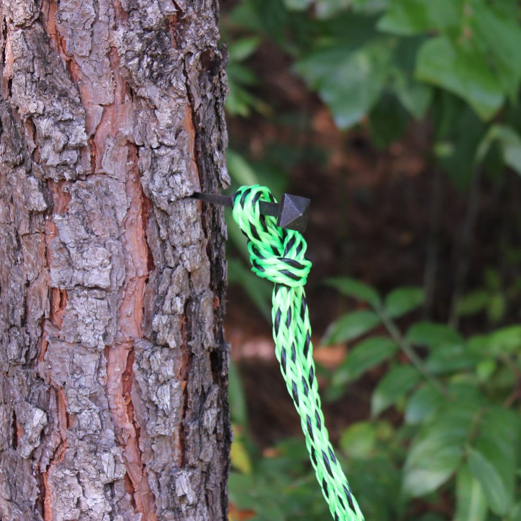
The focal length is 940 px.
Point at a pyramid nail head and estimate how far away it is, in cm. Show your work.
Pixel: (293, 212)
Edge pixels: (293, 229), (294, 195)
Size in the image = √((294 − 293)² + (229 − 195)²) = 34 px
True size ≈ 1.8 cm
Depth = focal length × true size ÷ size in the image = 940 × 1.8 ÷ 34 = 49.8 cm
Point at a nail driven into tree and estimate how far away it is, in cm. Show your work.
Pixel: (281, 210)
Edge pixels: (190, 195), (309, 214)
Size in the image = √((309 − 190)² + (214 − 195)²) = 121 px
True size ≈ 6.3 cm
Depth = focal length × true size ÷ size in the image = 940 × 6.3 ÷ 121 = 48.9 cm
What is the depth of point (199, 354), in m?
0.543
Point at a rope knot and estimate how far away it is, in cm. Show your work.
Pixel: (270, 239)
Edge pixels: (239, 188), (297, 286)
Size in the image = √((297 − 239)² + (286 − 188)²) = 114 px
True size ≈ 6.1 cm
Depth = focal length × true size ÷ size in the image = 940 × 6.1 ÷ 114 = 50.3 cm
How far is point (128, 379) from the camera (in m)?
0.529
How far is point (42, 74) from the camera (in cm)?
50.4
